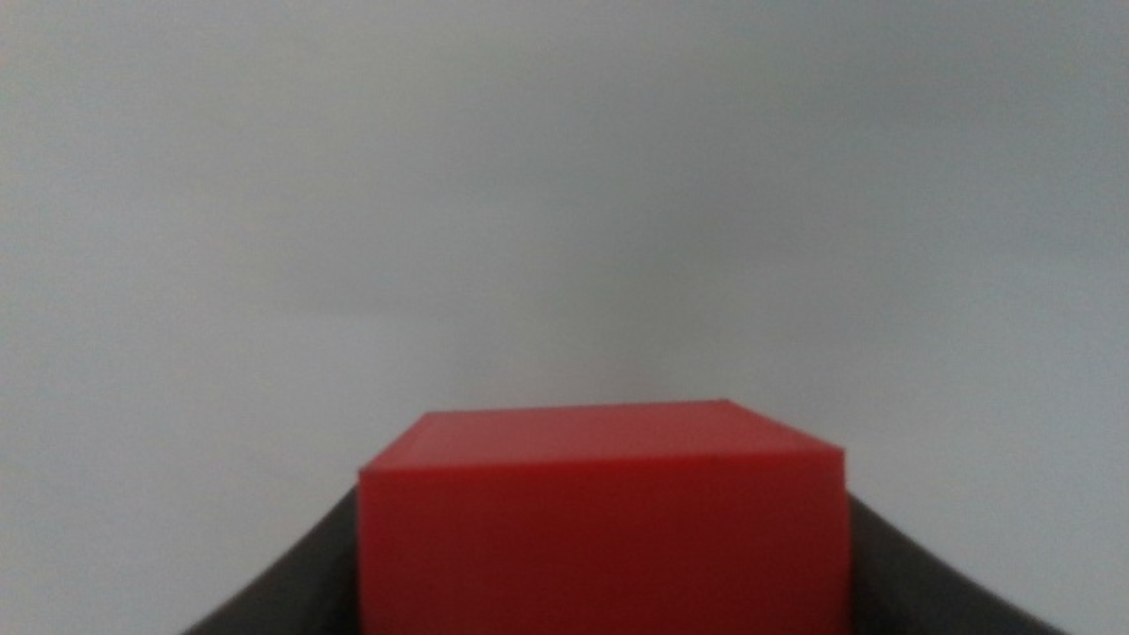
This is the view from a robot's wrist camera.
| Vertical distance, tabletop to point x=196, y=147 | 0.000 metres |
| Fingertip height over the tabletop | 0.061 metres |
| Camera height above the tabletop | 0.182 metres |
